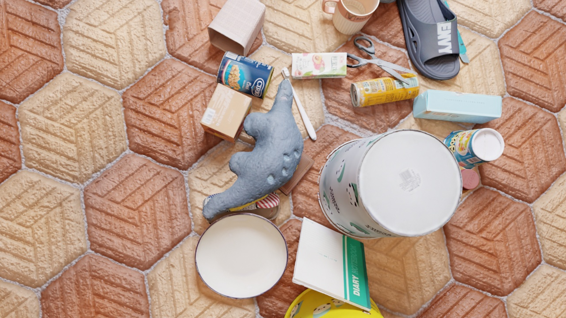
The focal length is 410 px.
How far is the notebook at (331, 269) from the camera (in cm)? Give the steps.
Opposite edges: (303, 217), (369, 310)
Actual size ≈ 22.7 cm
Size in pixels = √((369 - 303)² + (310 - 217)²) = 114 px
Distance = focal length · actual size / size in pixels = 410 · 22.7 / 114 = 81.6 cm
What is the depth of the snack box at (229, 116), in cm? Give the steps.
Opposite edges: (237, 91), (216, 136)
Actual size ≈ 10.5 cm
Size in pixels = √((237 - 216)² + (136 - 91)²) = 50 px
Distance = focal length · actual size / size in pixels = 410 · 10.5 / 50 = 86.1 cm
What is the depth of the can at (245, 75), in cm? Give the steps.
Opposite edges: (219, 65), (269, 82)
Actual size ≈ 11.6 cm
Size in pixels = √((269 - 219)² + (82 - 65)²) = 53 px
Distance = focal length · actual size / size in pixels = 410 · 11.6 / 53 = 89.7 cm
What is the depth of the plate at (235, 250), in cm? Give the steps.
Opposite edges: (195, 255), (287, 255)
Actual size ≈ 19.4 cm
Size in pixels = 287 - 195 = 92 px
Distance = focal length · actual size / size in pixels = 410 · 19.4 / 92 = 86.5 cm
